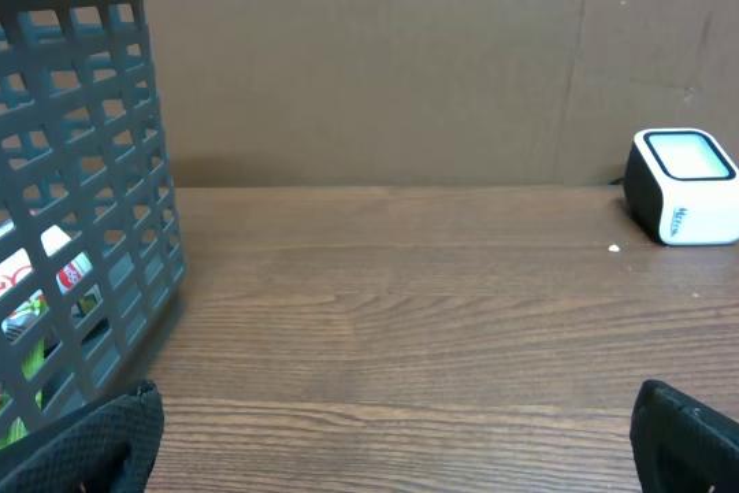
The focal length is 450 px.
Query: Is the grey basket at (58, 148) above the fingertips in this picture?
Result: Yes.
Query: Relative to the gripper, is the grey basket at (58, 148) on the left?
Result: yes
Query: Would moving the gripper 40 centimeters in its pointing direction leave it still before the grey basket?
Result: no
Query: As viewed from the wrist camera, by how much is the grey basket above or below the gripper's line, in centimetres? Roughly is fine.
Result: Roughly 2 centimeters up.
